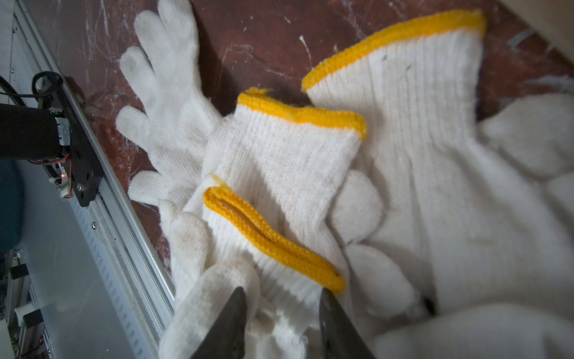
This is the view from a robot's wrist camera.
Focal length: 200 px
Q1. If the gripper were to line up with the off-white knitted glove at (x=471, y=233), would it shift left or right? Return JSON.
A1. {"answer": "right"}

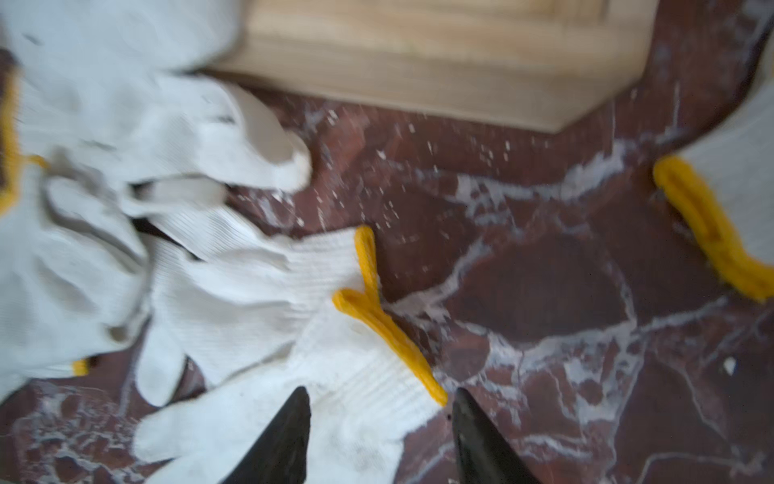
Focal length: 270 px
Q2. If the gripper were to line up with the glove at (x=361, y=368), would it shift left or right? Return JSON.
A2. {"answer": "left"}

